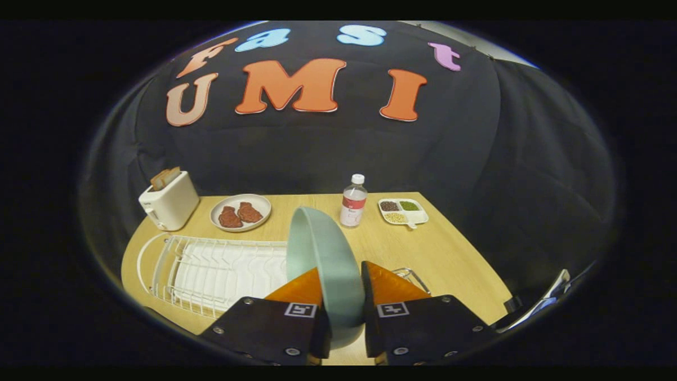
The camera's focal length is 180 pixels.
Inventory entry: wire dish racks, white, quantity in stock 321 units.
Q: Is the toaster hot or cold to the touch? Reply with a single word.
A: Unknown
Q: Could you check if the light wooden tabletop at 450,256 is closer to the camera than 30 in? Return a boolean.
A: True
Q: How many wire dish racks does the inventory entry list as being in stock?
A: The entry lists 321 units in stock.
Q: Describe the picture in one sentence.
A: A gripper holds a pale green round dish over a wooden table with a toaster, a plate of food, a dish rack, a bottle and a divided dish, in front of a black backdrop with colourful letters.
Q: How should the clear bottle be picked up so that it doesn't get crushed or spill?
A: Grip it gently around the middle and keep it upright while lifting.
